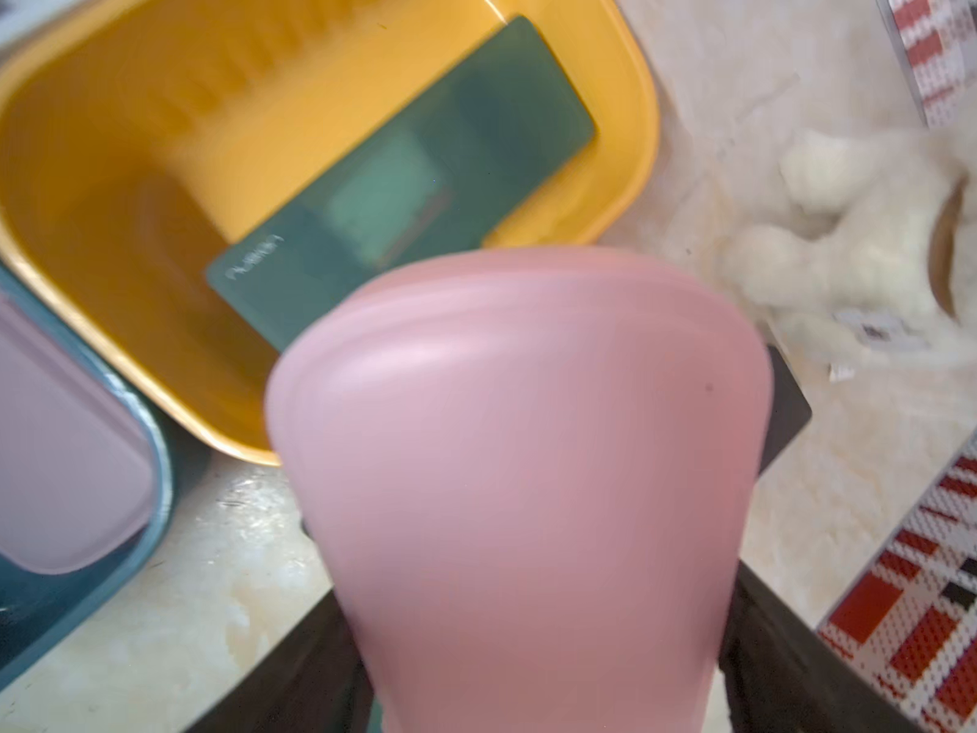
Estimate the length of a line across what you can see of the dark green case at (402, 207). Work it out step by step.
True span ~ 19.8 cm
Opposite edges: (254, 327), (565, 76)
Span in the image = sqrt((565 - 254)**2 + (327 - 76)**2) = 400 px
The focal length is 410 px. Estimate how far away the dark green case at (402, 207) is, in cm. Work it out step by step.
Distance from the camera = focal length * true span / span in the image = 410 * 19.8 / 400 = 20.3 cm
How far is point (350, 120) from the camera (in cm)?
21.9
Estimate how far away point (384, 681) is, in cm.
7.6
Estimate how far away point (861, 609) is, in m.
0.42
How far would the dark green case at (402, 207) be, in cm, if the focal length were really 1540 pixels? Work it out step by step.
Distance from the camera = focal length * true span / span in the image = 1540 * 19.8 / 400 = 76.2 cm
